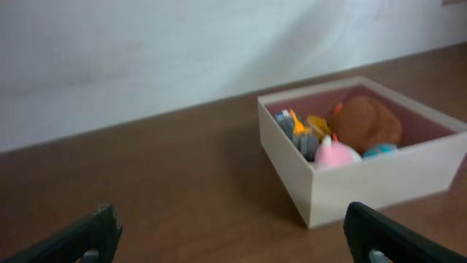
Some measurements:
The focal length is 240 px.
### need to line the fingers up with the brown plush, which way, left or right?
right

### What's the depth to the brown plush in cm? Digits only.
33.3

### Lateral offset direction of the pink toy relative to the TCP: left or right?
right

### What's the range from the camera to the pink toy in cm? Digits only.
31.1

